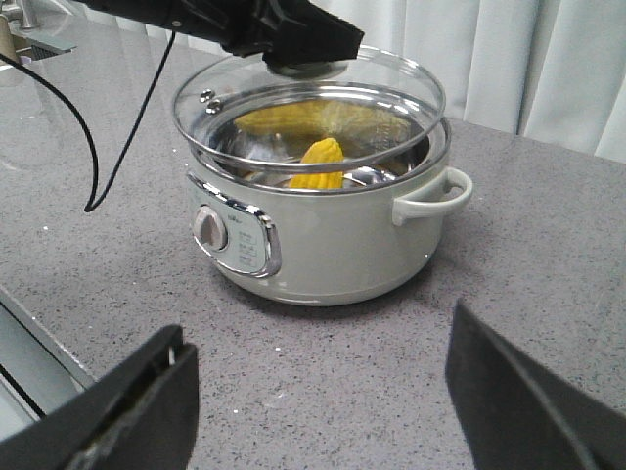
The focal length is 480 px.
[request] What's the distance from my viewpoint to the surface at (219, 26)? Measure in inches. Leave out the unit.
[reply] 13.5
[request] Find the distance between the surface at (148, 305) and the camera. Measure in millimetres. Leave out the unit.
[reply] 448
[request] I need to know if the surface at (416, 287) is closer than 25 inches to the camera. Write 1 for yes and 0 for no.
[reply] 1
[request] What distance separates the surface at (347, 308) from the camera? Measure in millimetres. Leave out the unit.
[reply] 440
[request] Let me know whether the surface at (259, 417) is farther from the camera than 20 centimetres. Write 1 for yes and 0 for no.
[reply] 1
